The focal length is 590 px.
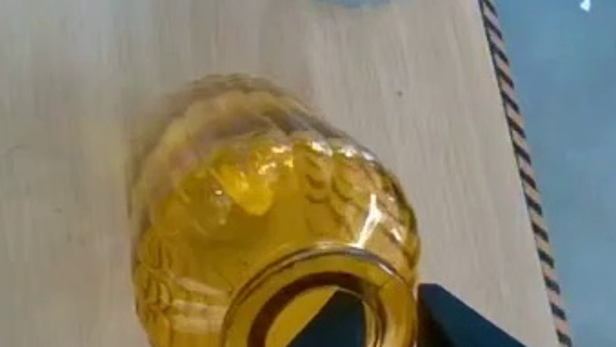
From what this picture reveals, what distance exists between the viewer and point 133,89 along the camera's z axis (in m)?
0.20

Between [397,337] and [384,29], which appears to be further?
[384,29]

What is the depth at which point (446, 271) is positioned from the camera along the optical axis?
212 millimetres

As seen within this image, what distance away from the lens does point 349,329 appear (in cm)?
8.4

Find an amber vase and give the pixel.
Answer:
[269,277]

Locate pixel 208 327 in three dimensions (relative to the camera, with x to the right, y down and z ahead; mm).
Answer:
(-18, 28, 107)

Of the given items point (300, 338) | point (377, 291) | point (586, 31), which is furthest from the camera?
point (586, 31)

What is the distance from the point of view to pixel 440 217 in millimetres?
216

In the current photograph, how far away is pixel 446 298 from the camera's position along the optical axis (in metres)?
0.10

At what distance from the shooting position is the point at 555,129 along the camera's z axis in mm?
1444

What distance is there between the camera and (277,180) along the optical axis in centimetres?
10.7

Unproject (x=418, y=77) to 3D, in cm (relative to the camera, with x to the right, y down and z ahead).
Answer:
(4.3, -3.6, 22.6)

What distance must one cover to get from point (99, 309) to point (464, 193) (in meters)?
0.13

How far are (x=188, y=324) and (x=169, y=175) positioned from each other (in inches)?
1.16

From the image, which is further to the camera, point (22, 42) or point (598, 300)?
point (598, 300)

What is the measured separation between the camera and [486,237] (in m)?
0.22

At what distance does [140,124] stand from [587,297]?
1411mm

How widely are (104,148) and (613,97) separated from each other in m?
1.60
